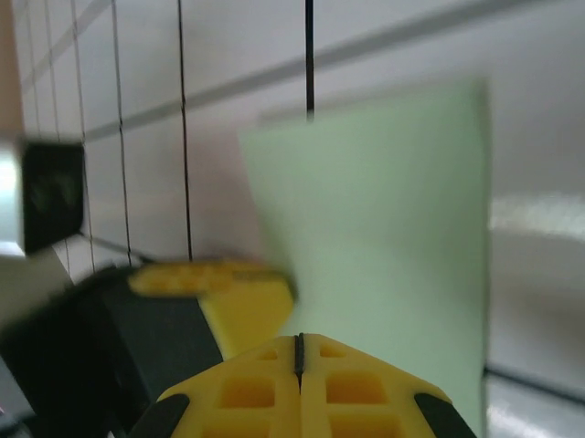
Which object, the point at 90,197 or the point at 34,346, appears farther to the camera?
the point at 90,197

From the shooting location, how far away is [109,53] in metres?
0.284

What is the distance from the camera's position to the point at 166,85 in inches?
8.70

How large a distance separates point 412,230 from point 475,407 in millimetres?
56

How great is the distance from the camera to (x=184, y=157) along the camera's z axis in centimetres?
21.4

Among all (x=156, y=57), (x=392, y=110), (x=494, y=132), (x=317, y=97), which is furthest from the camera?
(x=156, y=57)

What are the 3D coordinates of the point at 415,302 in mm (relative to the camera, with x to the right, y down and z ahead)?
(40, 26, 117)

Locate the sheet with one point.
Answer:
(384, 228)

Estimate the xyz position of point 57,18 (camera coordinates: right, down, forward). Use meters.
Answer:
(-0.247, -0.215, 0.375)

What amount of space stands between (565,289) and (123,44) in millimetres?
298

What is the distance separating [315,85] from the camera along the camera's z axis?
138mm

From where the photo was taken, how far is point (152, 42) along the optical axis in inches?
9.04

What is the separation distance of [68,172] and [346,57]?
0.391 feet

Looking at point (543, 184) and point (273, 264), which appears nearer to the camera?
point (543, 184)

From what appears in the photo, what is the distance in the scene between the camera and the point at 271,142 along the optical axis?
158mm

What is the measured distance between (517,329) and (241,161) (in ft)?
0.425

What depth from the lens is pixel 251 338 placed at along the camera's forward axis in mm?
136

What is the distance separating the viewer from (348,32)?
12.5 cm
